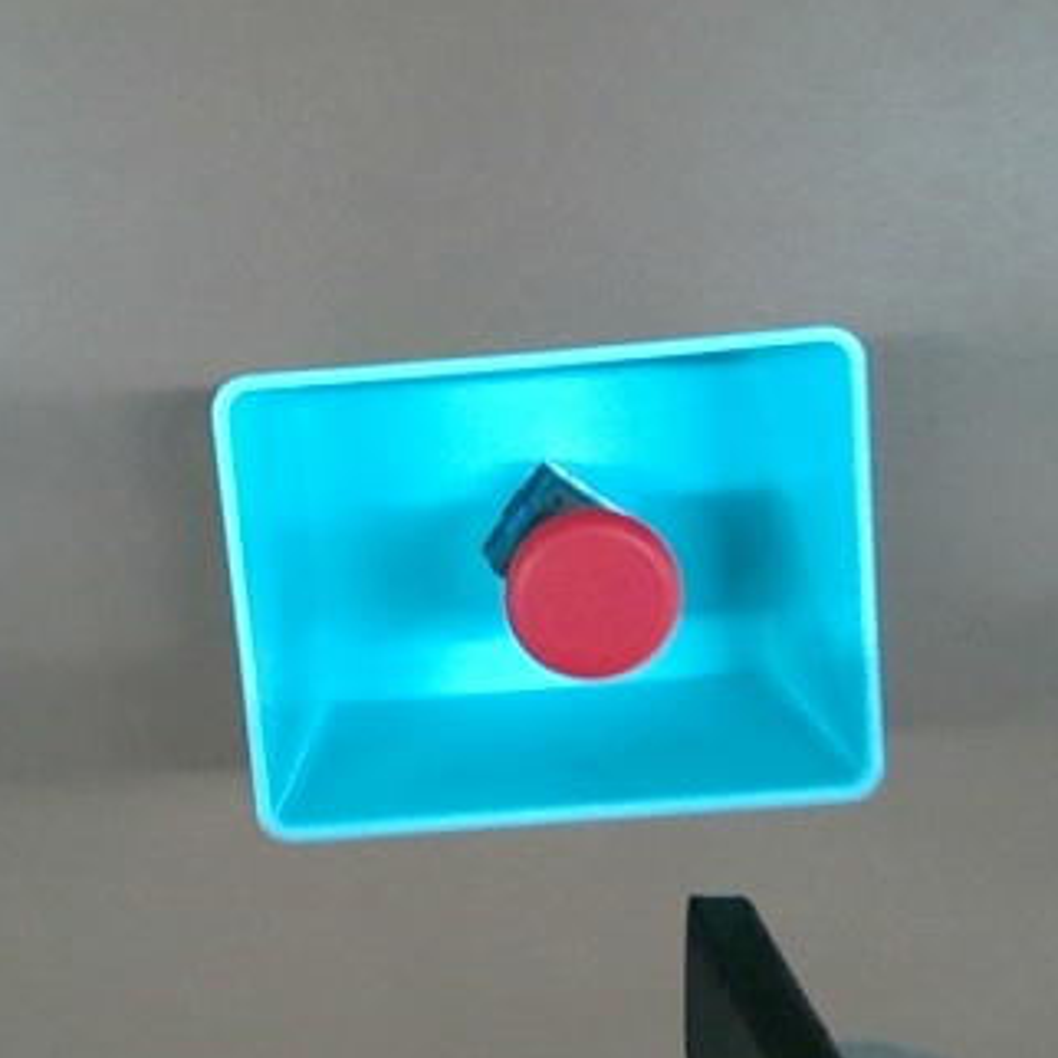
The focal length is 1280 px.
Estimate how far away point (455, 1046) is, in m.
0.38
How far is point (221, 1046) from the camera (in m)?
0.38
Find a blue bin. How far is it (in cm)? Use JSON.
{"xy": [399, 708], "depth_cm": 36.4}
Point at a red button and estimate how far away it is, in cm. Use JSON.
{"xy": [589, 576], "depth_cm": 27.2}
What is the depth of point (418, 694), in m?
0.37
